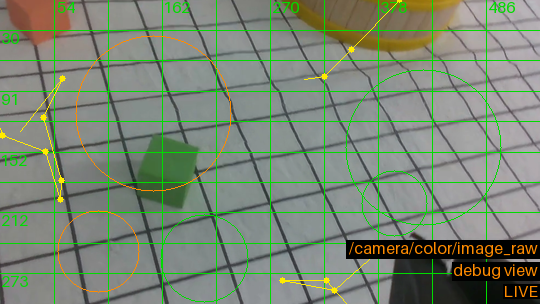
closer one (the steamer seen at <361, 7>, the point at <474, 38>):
The steamer seen at <361, 7>.
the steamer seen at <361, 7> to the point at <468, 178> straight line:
19.3 centimetres.
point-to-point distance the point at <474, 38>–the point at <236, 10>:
28.6 centimetres.
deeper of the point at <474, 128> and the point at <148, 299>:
The point at <474, 128>.
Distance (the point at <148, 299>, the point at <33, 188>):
11.7 centimetres.
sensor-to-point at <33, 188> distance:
35.2 centimetres.
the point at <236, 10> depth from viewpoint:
51.3 centimetres.
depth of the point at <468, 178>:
46.3 centimetres.
